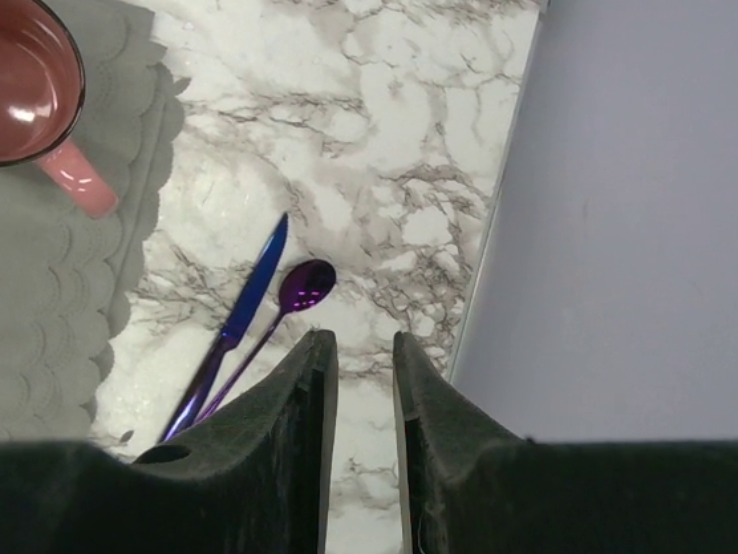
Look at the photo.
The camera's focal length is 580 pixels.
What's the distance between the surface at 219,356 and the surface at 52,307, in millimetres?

127 mm

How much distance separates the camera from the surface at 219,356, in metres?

0.467 m

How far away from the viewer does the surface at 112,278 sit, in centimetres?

41.1 cm

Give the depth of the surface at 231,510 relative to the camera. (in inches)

2.1 in

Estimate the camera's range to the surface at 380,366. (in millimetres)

552 mm

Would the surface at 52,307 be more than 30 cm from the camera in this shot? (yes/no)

yes

